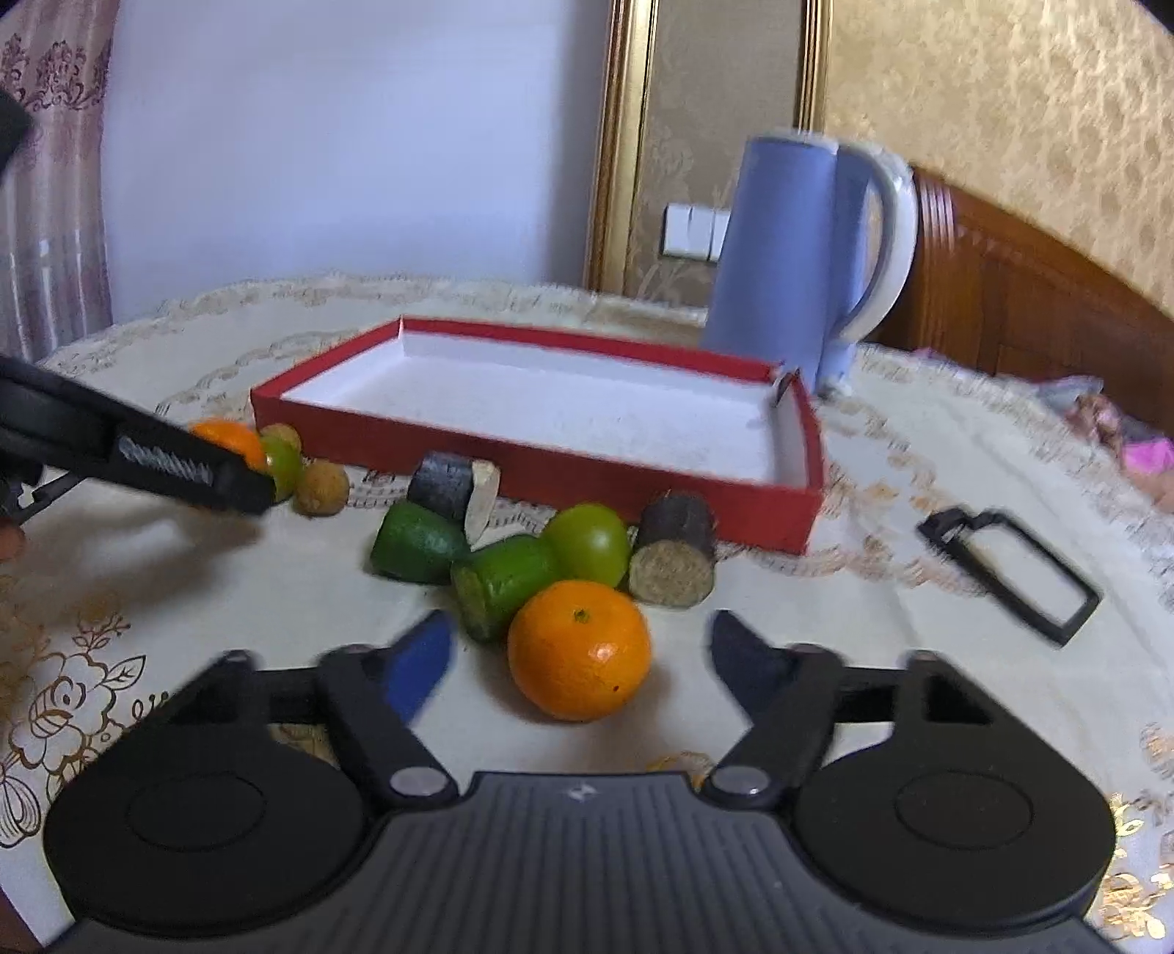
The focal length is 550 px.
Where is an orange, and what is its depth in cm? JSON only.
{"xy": [580, 647], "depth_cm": 14.9}
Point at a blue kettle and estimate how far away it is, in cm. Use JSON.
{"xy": [792, 303], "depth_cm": 42.6}
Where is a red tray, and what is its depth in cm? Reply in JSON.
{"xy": [613, 422], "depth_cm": 35.5}
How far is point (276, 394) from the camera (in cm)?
30.3
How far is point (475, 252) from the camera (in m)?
1.02
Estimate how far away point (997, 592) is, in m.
0.22
